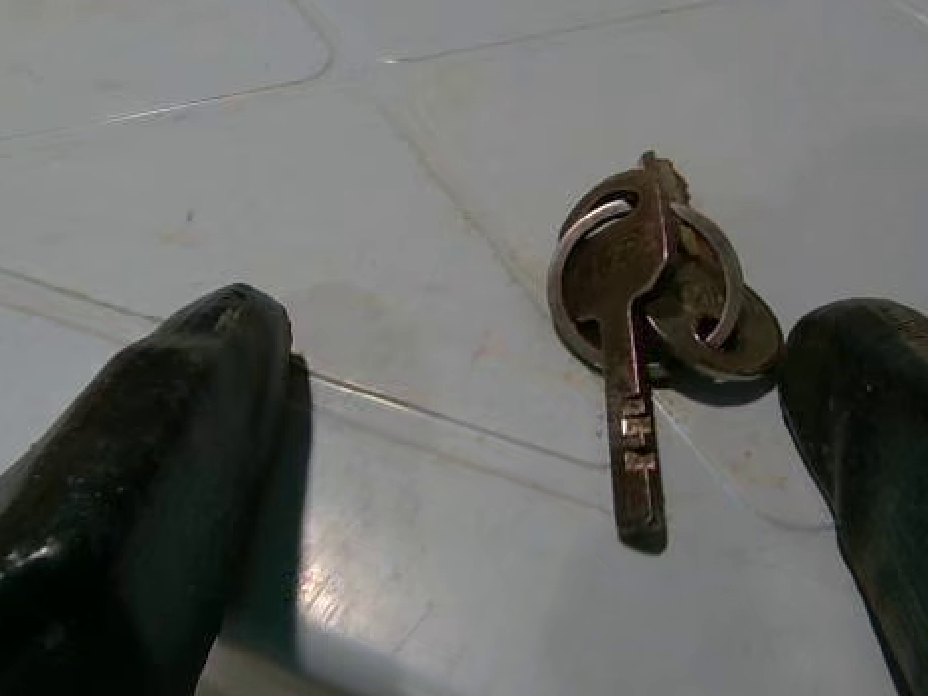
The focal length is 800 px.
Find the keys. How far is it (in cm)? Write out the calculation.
Pixel: (649, 307)
Opposite edges: (593, 371), (773, 314)
Apparent span = √((773 − 593)² + (371 − 314)²) = 189 px
True span ≈ 2.7 cm
Distance = focal length × true span / apparent span = 800 × 2.7 / 189 = 11.4 cm
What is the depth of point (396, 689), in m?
0.080
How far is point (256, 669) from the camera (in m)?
0.085
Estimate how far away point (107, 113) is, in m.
0.141
